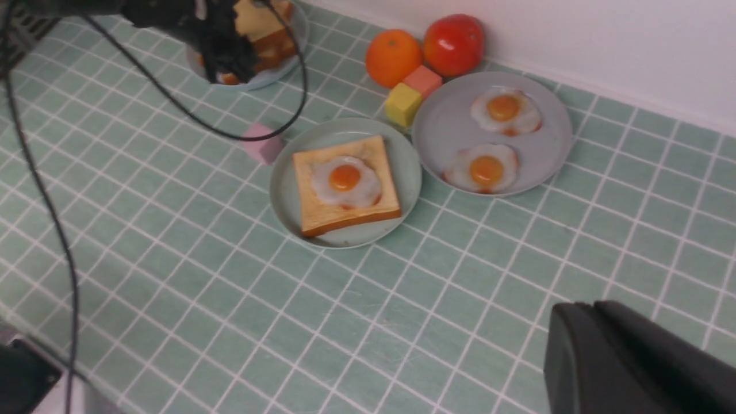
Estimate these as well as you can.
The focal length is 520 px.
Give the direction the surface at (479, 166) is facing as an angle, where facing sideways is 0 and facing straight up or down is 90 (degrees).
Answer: 85°
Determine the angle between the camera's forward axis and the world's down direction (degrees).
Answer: 32°
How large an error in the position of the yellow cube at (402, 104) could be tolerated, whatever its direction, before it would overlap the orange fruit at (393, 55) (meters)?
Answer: 0.015 meters
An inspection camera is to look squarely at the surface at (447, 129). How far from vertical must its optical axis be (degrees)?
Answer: 1°
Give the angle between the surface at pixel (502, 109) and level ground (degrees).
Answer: 2°
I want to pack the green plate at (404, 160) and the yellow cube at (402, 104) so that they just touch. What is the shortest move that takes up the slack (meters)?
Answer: 0.013 meters
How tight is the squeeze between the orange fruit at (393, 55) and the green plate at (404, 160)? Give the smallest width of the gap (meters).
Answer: 0.054 meters
